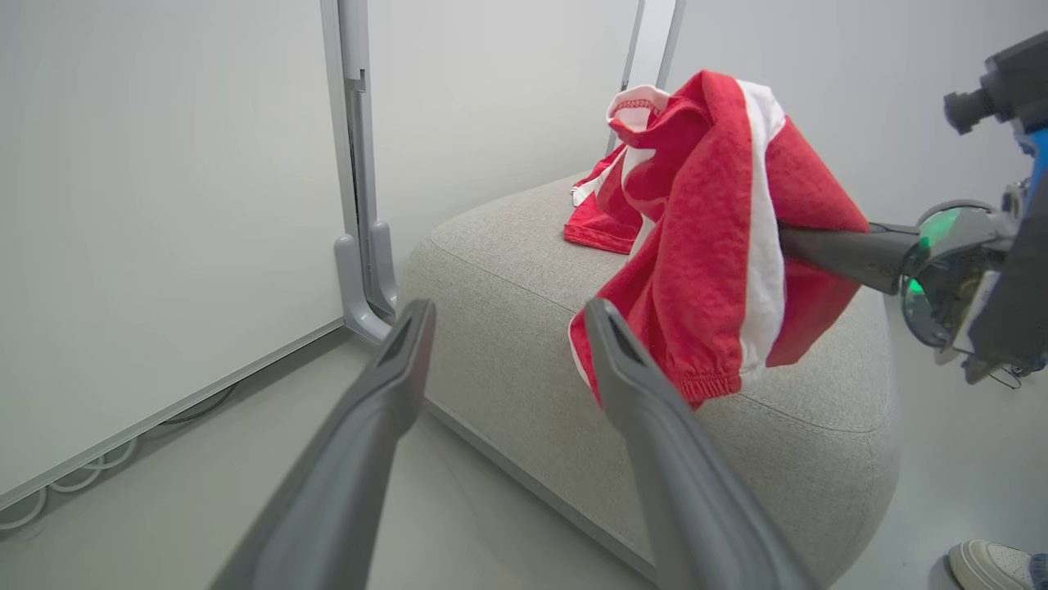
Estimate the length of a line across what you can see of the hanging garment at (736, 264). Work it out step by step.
True span ≈ 16.6 cm
Endpoints: (614, 101), (804, 354)
Span in the image = sqrt((804 - 614)^2 + (354 - 101)^2) = 316 px
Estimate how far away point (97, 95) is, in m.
0.378
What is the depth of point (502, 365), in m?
0.436
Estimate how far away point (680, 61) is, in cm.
124.8
